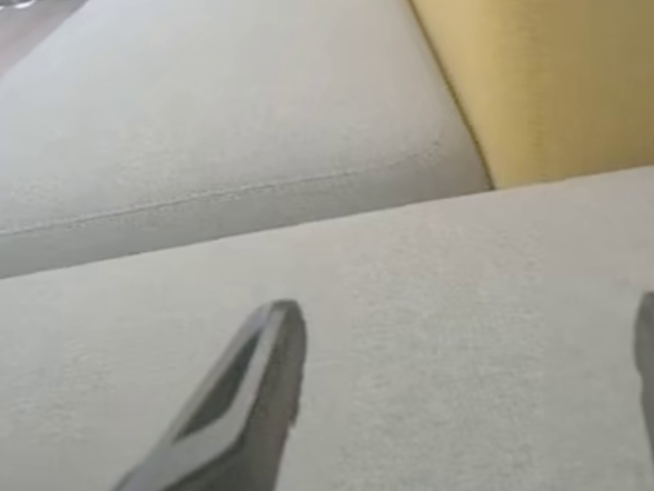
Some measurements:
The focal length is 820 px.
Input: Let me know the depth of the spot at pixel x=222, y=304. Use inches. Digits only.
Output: 17
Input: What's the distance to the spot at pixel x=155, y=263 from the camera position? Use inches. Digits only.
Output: 20
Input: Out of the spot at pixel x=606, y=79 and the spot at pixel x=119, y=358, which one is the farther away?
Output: spot at pixel x=606, y=79
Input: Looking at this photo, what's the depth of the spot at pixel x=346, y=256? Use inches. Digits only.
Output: 18
